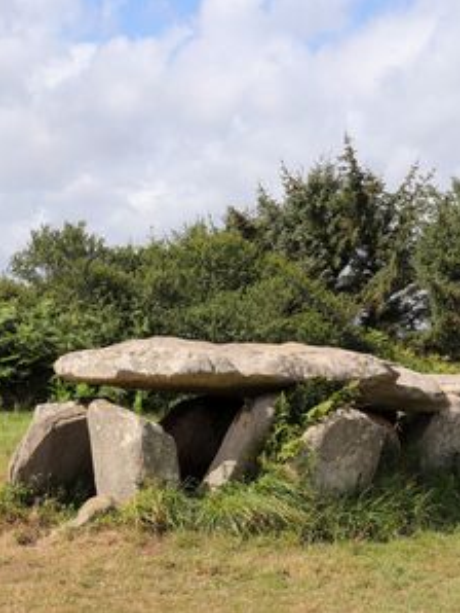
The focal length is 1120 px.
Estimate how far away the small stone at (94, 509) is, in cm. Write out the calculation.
Endpoints: (67, 525), (113, 498)
Real size ≈ 40.3 cm
Size in the image = √((113 − 67)² + (525 − 498)²) = 53 px
Distance from the camera = focal length × real size ÷ size in the image = 1120 × 40.3 ÷ 53 = 851.6 cm
